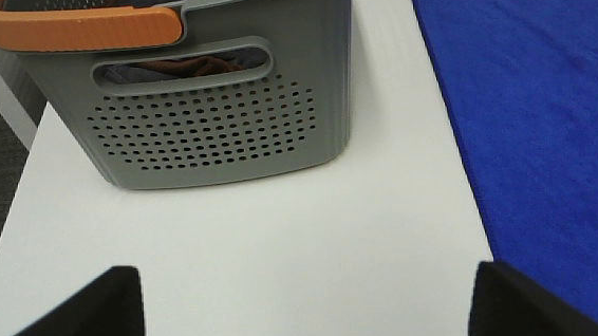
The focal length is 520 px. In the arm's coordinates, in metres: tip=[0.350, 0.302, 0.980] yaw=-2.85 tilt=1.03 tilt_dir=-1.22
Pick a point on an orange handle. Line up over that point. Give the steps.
Orange handle: at (64, 22)
Going straight down, the gripper lands: below the image
Gap right in the image ≈ -0.146 m
Gap up in the image ≈ 0.208 m
Image right, in the arm's axes = (cos(yaw), sin(yaw)) = (cos(-2.85), sin(-2.85)) = (-0.958, -0.287)
Image up, in the arm's axes = (-sin(yaw), cos(yaw)) = (0.287, -0.958)
Move = gap right × image right + gap up × image up = -0.146 × (-0.958, -0.287) + 0.208 × (0.287, -0.958) = (0.200, -0.157) m
Goal = tip + move = (0.350, 0.302) + (0.200, -0.157) = (0.550, 0.145) m
Length of the move = √(0.200² + (-0.157)²) = 0.254 m
Lined up already (within 0.02 m)? 0.254 ≥ 0.02, so no
